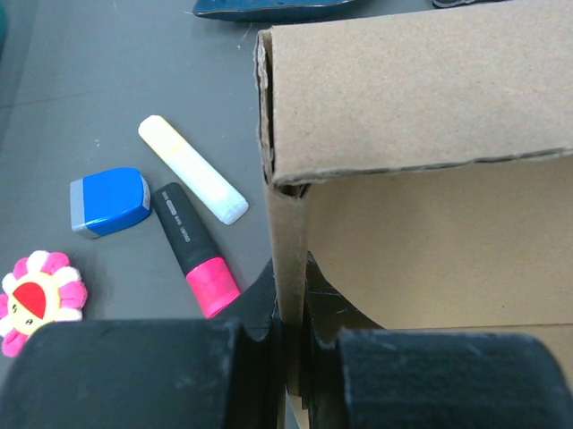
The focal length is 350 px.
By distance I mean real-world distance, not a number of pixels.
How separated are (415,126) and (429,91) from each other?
11 mm

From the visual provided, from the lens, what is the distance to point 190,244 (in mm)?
234

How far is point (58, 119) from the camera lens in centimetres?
31.3

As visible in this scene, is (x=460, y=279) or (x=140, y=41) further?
(x=140, y=41)

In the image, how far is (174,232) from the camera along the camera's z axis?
24.1cm

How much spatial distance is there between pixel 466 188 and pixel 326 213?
58 millimetres

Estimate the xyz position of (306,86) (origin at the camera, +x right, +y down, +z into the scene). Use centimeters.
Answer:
(0.3, -2.7, 7.4)

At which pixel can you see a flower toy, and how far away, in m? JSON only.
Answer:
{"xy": [38, 300], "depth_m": 0.223}

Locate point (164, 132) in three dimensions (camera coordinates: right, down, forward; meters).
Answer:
(-0.100, -0.065, 0.274)

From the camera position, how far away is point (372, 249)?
160 mm

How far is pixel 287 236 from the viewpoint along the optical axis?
0.219 feet

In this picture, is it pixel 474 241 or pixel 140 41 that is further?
pixel 140 41

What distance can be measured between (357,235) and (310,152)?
9.6cm

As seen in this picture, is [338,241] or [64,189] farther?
[64,189]

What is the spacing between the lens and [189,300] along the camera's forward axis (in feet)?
0.770

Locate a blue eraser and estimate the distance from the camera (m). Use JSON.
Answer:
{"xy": [108, 201], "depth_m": 0.248}

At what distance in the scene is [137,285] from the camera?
0.242 metres

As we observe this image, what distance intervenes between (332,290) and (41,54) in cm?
41.0

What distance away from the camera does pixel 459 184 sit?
140 mm
